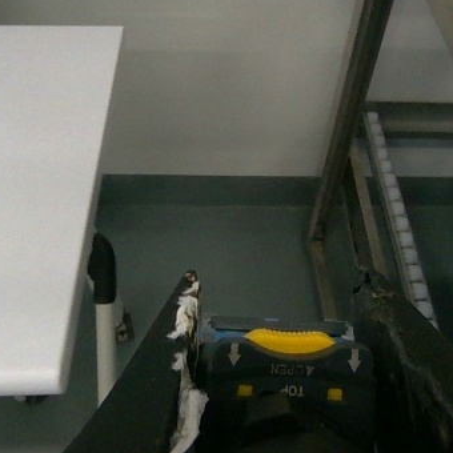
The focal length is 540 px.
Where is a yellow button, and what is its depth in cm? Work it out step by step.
Location: (292, 340)
Edge pixels: (248, 340), (333, 345)
Apparent size = sqrt((333 - 248)^2 + (345 - 340)^2) = 85 px
True size: about 1.3 cm
Depth = focal length * true size / apparent size = 540 * 1.3 / 85 = 8.3 cm
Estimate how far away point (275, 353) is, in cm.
8.1
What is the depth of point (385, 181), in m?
1.13
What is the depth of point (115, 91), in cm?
62.6
